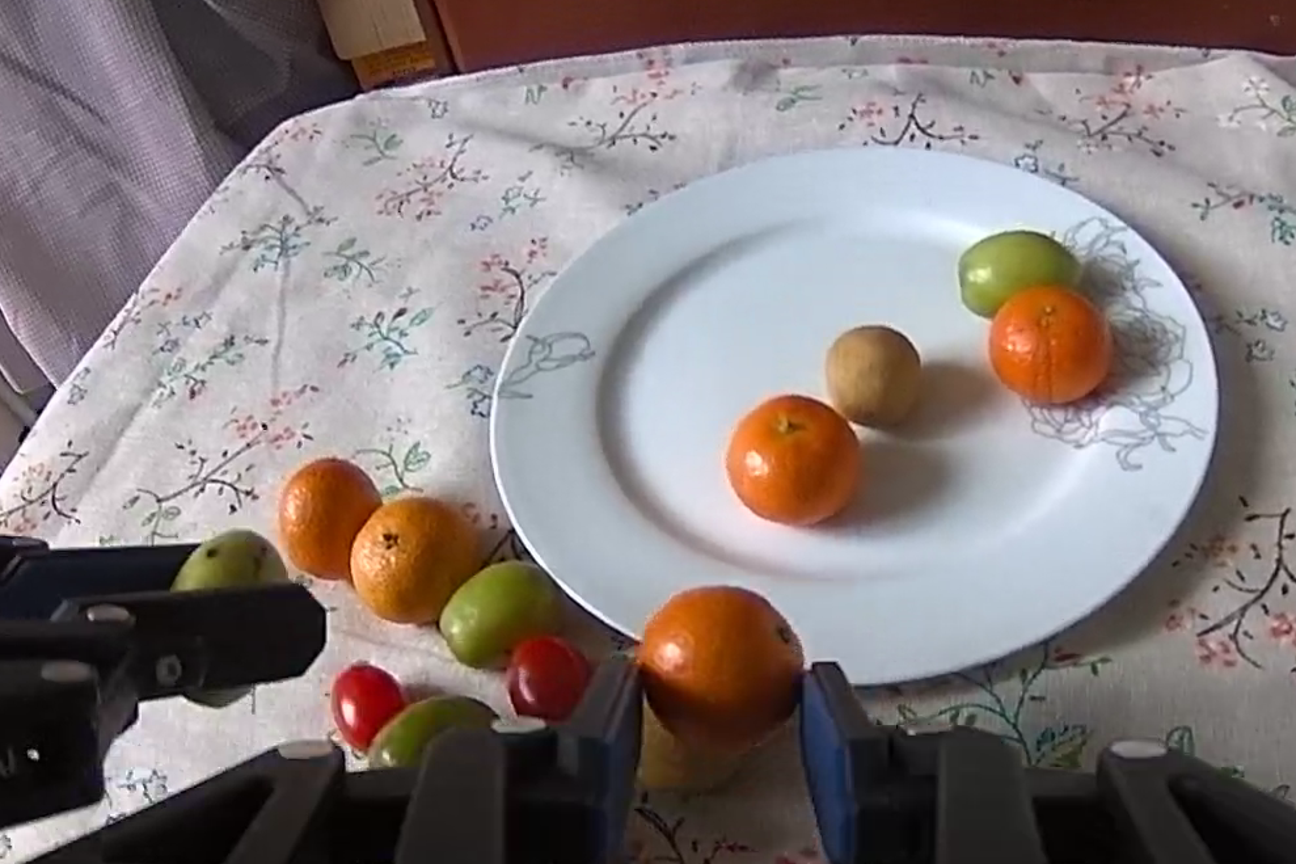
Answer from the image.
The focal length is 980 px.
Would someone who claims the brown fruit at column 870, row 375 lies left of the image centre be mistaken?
yes

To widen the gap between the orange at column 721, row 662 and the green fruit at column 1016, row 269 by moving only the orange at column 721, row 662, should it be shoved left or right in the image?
left

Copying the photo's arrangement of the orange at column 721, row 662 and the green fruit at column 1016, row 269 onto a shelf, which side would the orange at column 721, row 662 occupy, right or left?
left

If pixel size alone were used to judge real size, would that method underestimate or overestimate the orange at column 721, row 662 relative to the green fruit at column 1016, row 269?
overestimate

